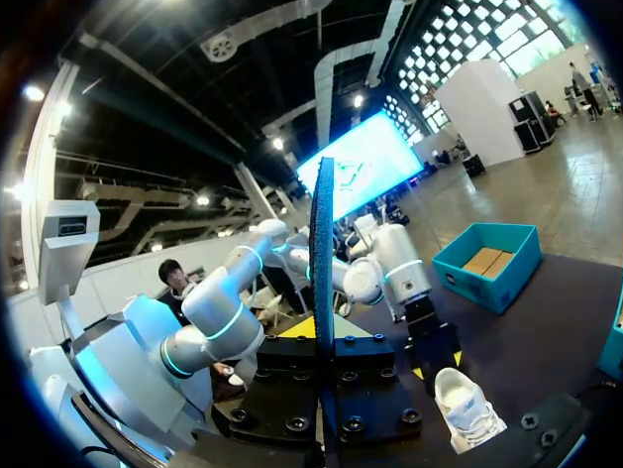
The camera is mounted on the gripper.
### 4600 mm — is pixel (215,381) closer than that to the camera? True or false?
True.

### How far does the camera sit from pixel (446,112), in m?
Approx. 4.365 m.

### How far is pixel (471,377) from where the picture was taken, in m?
Approx. 0.310 m.

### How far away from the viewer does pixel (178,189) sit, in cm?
Approx. 535.1 cm.

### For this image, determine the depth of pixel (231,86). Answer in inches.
Approx. 146.6 in.

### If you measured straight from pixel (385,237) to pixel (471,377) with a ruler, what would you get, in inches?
Approx. 17.6 in.

